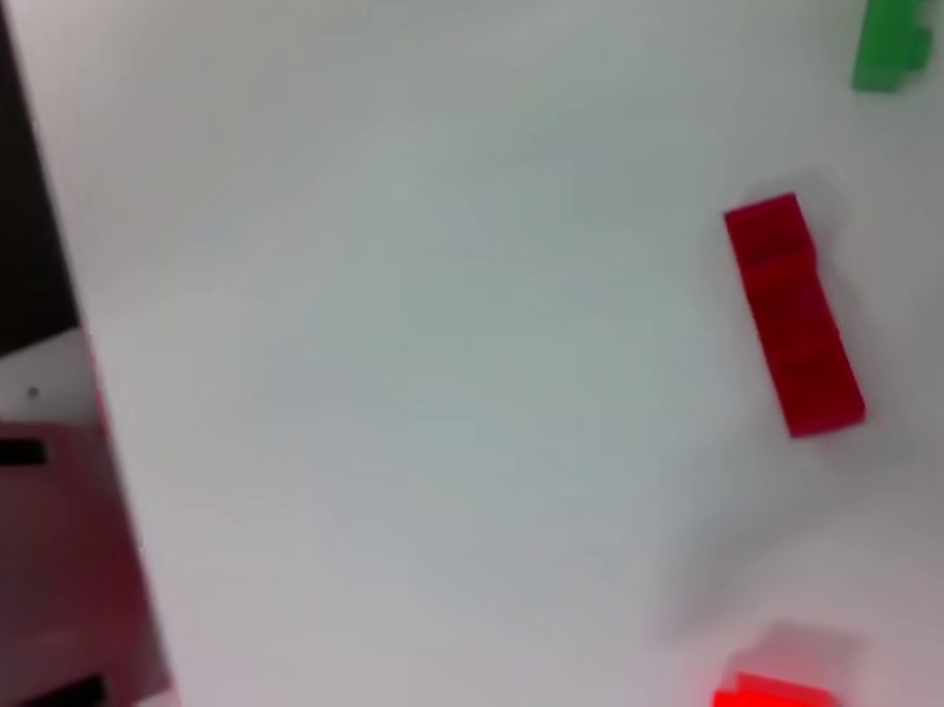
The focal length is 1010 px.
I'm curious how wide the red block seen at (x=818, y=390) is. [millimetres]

about 15 mm

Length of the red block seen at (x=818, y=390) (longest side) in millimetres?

about 50 mm

